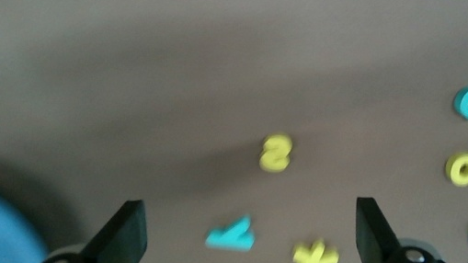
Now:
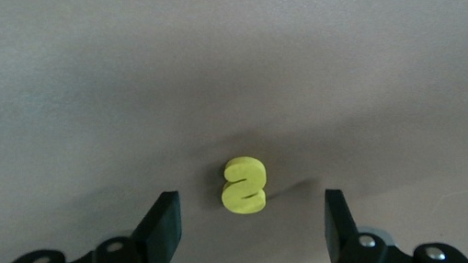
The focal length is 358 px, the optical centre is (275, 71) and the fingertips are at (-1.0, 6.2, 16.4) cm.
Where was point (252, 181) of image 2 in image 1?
[282, 148]
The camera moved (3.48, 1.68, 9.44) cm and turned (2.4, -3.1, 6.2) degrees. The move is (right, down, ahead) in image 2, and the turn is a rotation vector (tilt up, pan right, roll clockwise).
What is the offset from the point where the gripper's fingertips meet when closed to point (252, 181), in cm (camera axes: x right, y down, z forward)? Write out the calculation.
In image 1: (282, 148)
Lens distortion: small
Without the rotation = (282, 148) rotated by (-2.4, 3.1, -6.2) degrees = (311, 162)
Parallax in x = 311 − 252 = 59 px
Pixels from centre = 311 − 275 = 36 px
Depth = (focal length × move right − pixels from centre × move ahead) / parallax = (358 × 3.48 − 36 × 9.44) / 59 = (1245.84 − 339.84) / 59 = 906 / 59 = 15.4 cm
Right of the camera = (x − centre x) × depth / focal length = (252 − 275) × 15.4 / 358 = -1.0 cm
Down from the camera = (y − centre y) × depth / focal length = (181 − 71) × 15.4 / 358 = 4.7 cm
Offset = (right, down, depth) − fingertips = (-1.0, 4.7, 15.4) − (-1.0, 6.2, 16.4) = (0.0, -1.5, -1.0) cm
Would closing now pinch that exact spot? maybe
